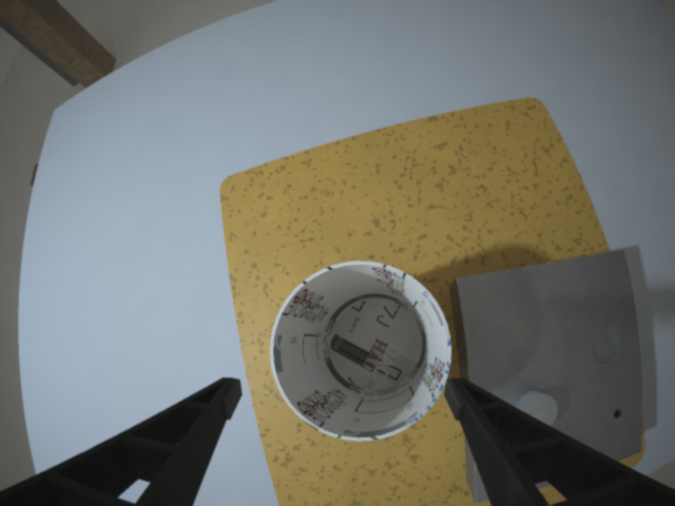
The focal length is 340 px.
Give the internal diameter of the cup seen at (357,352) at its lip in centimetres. 9.2
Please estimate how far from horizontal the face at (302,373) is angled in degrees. 88
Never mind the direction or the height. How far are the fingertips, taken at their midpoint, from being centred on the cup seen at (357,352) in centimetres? 0.9
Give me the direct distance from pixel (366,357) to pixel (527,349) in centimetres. 13.1
